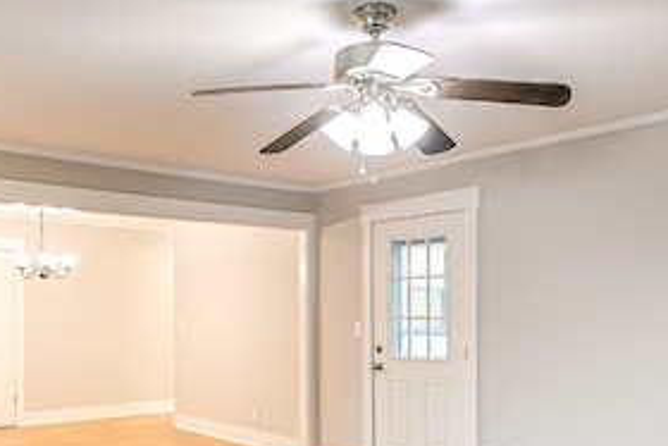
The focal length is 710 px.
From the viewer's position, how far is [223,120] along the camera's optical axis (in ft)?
13.7

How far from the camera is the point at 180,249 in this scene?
27.0 feet

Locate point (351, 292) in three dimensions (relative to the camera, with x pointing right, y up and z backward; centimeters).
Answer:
(14, -61, -608)

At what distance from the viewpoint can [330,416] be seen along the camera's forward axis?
6151 mm

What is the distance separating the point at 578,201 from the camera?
15.2 feet

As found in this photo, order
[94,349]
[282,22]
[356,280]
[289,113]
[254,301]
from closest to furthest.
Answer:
[282,22]
[289,113]
[356,280]
[254,301]
[94,349]

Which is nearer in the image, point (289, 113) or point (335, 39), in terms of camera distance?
point (335, 39)

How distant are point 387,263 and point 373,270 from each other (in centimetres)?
16

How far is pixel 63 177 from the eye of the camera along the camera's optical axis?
16.0 feet

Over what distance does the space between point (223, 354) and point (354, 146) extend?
17.1ft

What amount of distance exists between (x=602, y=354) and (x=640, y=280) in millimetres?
498

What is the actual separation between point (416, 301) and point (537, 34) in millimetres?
2813

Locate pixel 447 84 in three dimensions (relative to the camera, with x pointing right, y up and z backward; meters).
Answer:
(0.39, 0.47, -2.66)

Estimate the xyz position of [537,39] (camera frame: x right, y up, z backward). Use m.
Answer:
(0.82, 0.73, -3.12)

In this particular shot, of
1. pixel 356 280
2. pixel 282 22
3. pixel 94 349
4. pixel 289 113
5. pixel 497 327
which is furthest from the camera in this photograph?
pixel 94 349

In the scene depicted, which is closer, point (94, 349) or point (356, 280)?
point (356, 280)

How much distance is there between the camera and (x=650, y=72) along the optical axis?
3.58 m

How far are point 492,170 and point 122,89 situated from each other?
2.64 meters

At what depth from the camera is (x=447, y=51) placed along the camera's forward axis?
3249mm

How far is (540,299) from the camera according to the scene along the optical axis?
4734 millimetres

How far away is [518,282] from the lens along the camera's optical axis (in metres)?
4.86

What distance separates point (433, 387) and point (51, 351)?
5266mm

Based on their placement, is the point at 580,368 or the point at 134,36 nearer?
the point at 134,36
